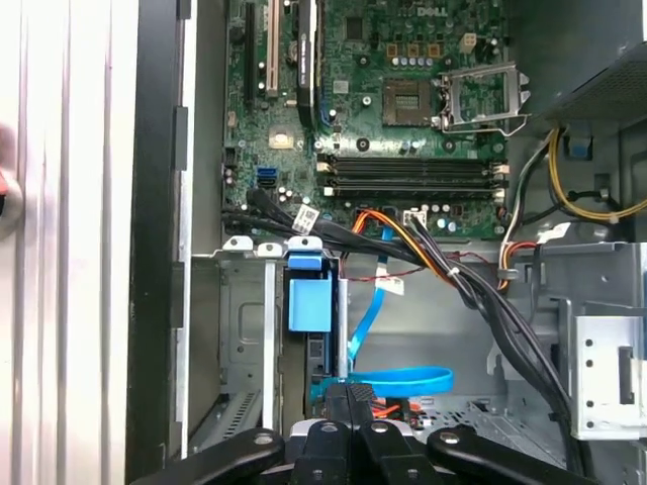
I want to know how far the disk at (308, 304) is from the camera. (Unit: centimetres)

20.2 centimetres.

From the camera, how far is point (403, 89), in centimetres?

34.9 centimetres.

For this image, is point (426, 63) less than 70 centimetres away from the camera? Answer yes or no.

Yes.

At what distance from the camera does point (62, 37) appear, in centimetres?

37.4 centimetres.

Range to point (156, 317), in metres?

0.186 metres.

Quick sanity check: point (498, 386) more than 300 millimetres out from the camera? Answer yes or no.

Yes.

